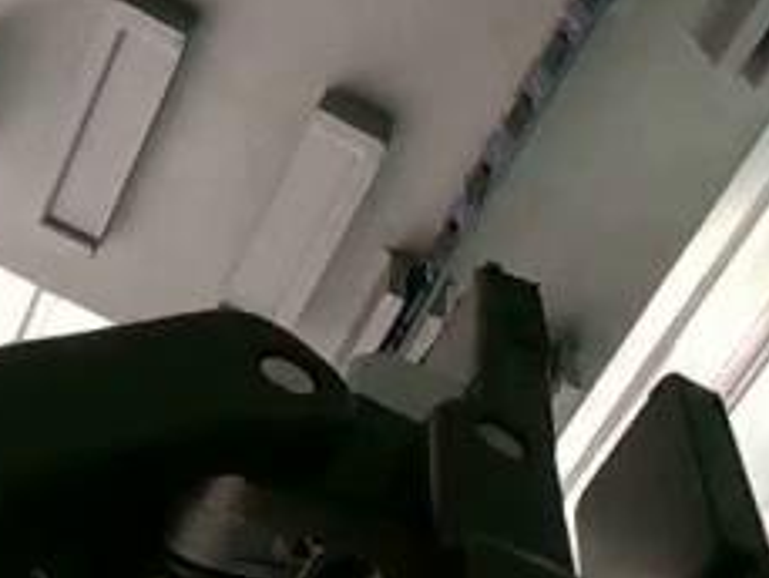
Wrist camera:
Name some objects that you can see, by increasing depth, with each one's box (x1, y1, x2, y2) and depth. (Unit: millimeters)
gray plastic block: [228, 91, 393, 329]; 292 mm
gray plastic block: [309, 249, 423, 366]; 299 mm

